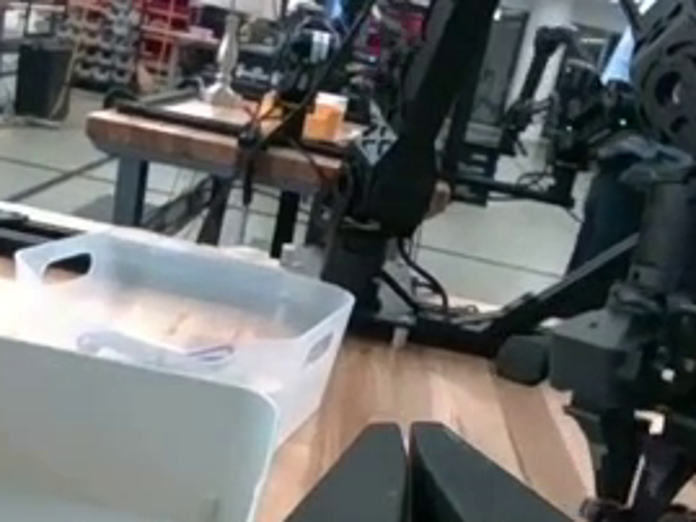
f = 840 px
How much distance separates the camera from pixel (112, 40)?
459.4 centimetres
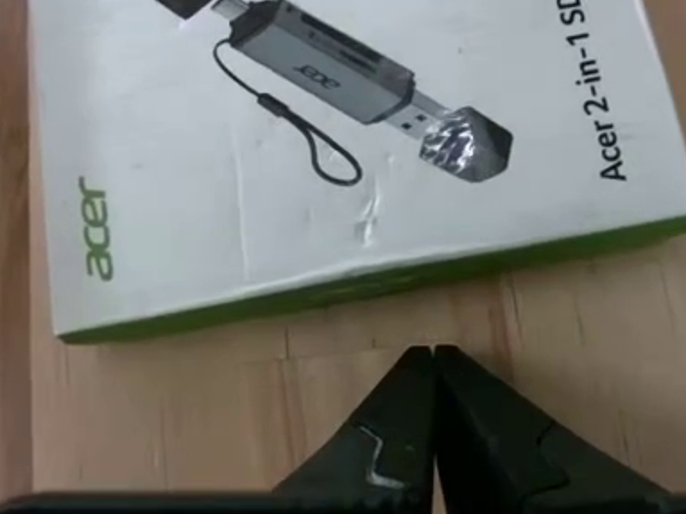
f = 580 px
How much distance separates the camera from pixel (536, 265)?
10.8 centimetres
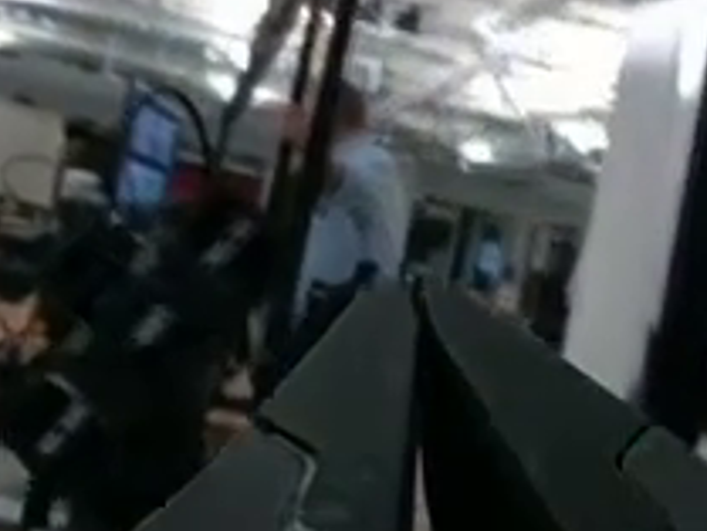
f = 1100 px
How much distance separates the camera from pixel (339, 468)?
6.9 centimetres
